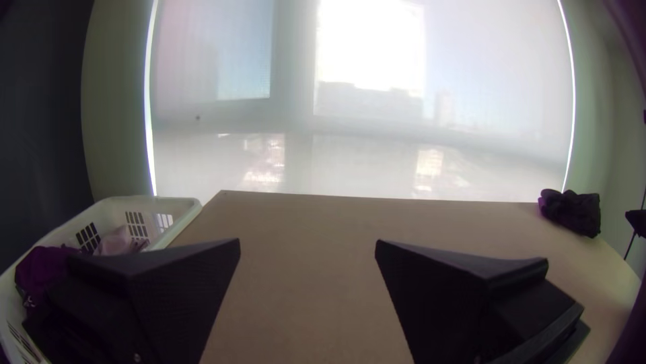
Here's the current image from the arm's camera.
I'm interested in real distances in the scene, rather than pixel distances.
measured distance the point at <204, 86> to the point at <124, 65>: 17.9 in
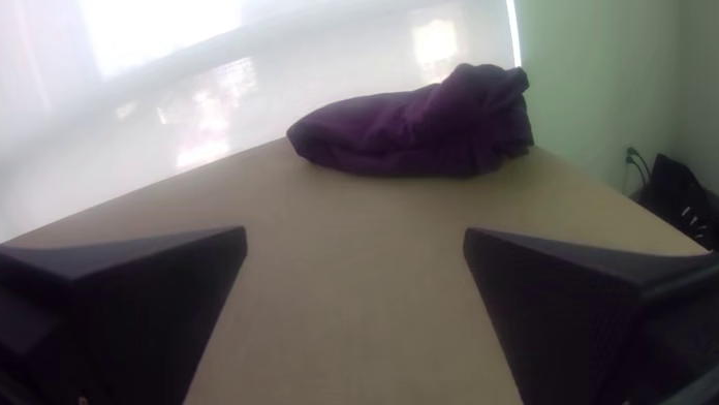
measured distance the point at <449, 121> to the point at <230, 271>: 10.1 in
